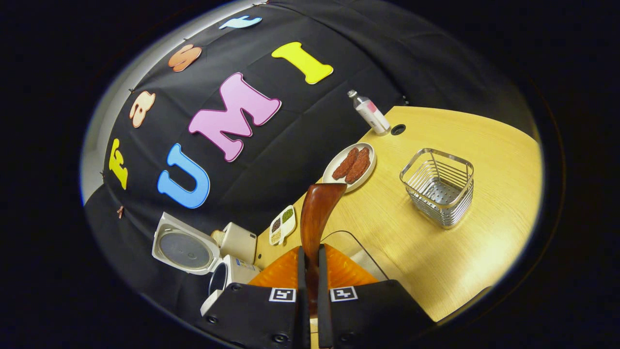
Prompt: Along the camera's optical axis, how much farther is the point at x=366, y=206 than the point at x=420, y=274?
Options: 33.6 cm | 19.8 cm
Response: 19.8 cm

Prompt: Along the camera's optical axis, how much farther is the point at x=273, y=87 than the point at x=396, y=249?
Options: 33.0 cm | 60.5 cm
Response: 33.0 cm

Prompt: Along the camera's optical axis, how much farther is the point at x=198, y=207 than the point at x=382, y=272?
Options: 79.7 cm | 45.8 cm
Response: 45.8 cm

